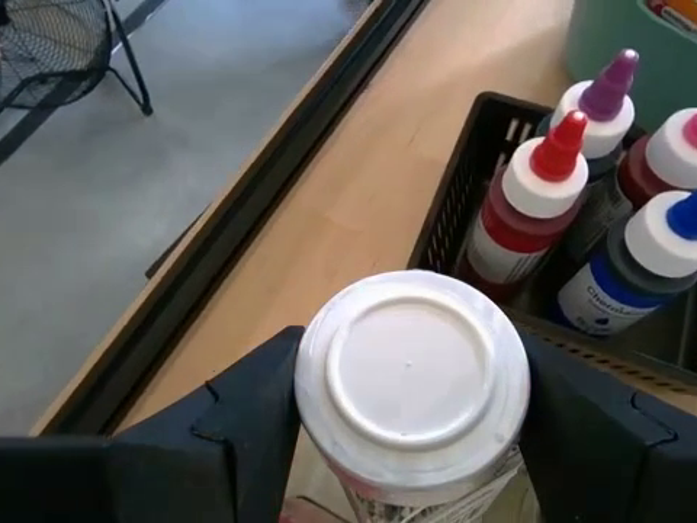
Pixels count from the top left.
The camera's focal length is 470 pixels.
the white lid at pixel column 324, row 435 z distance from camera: 8 cm
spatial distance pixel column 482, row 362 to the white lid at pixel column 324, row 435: 3 cm
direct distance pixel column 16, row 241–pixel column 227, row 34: 88 cm
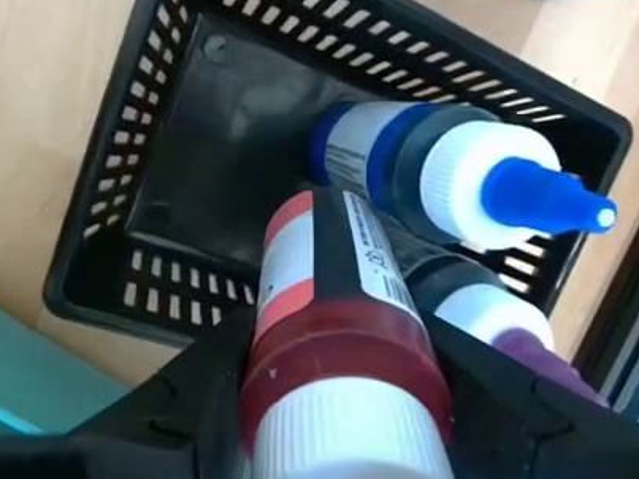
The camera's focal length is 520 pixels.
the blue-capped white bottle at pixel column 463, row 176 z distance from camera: 11 cm
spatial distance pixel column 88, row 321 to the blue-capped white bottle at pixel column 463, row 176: 10 cm
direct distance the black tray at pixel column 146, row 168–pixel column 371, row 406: 14 cm
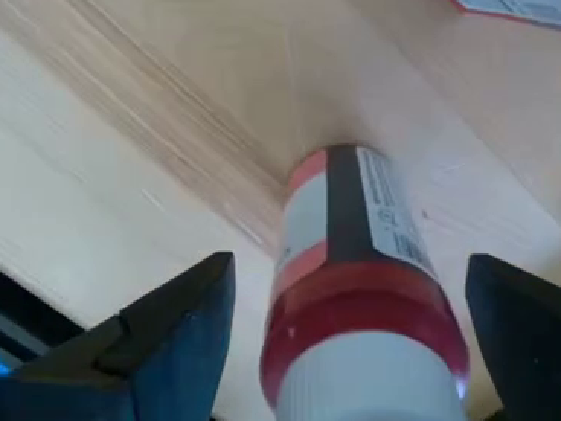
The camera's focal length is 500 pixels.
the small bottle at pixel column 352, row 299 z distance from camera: 7 cm
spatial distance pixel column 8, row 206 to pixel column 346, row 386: 14 cm
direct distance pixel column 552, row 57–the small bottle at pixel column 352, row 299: 10 cm
